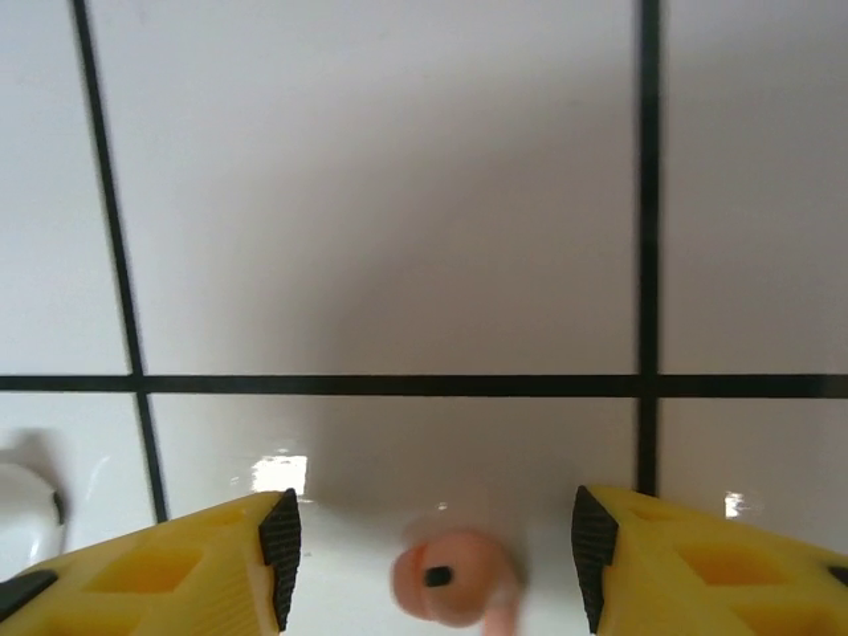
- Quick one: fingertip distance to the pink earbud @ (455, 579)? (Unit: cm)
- 1.1 centimetres
